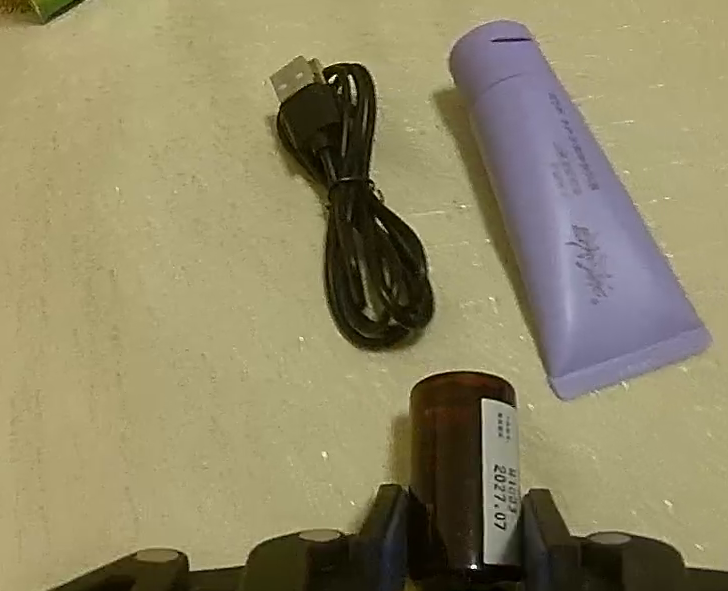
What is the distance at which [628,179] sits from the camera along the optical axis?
210 mm

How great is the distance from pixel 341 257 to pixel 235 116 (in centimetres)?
7.4

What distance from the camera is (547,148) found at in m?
0.194

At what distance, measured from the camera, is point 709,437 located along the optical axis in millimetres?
169

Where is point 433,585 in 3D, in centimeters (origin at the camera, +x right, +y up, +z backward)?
(1.2, -5.4, -13.1)

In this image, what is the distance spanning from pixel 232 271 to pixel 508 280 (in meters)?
0.077

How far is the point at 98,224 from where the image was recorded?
22.5cm

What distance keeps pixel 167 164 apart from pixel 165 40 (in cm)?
6.5

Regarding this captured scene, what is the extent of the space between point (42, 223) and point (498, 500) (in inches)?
6.80

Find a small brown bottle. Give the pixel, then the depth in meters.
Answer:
(465, 479), 0.139 meters

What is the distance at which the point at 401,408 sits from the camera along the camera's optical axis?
18.3 centimetres

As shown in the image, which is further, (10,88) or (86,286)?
(10,88)

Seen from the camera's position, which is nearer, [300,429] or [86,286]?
[300,429]

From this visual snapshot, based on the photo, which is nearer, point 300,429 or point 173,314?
point 300,429

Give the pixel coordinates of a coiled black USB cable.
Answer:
(355,219)

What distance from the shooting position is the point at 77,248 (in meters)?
0.222

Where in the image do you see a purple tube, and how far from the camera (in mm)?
[570, 229], 187 mm

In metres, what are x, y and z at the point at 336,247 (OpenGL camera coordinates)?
(-0.008, 0.013, -0.200)

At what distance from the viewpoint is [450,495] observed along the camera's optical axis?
0.454ft

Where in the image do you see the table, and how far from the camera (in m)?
[40, 309], 0.212 m

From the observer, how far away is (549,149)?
0.194 meters
